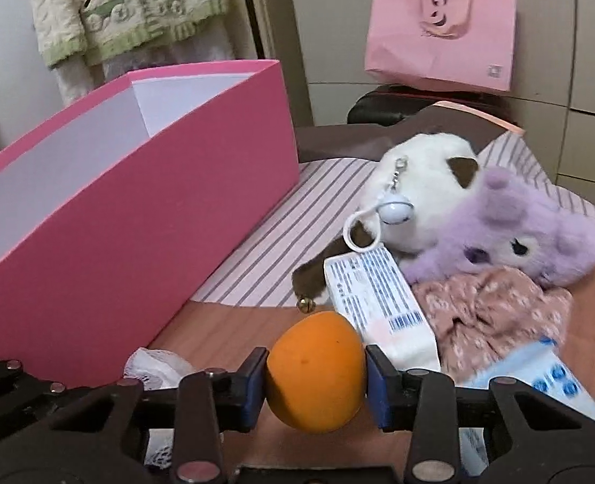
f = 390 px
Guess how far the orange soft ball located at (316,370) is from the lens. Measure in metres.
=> ~0.118 m
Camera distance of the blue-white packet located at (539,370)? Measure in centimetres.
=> ~14.7 cm
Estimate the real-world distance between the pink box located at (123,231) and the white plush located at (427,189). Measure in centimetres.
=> ~16.7 cm
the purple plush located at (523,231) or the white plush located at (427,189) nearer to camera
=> the purple plush
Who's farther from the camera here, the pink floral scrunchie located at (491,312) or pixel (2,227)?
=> pixel (2,227)
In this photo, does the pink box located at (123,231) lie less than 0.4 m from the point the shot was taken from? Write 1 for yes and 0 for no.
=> 1
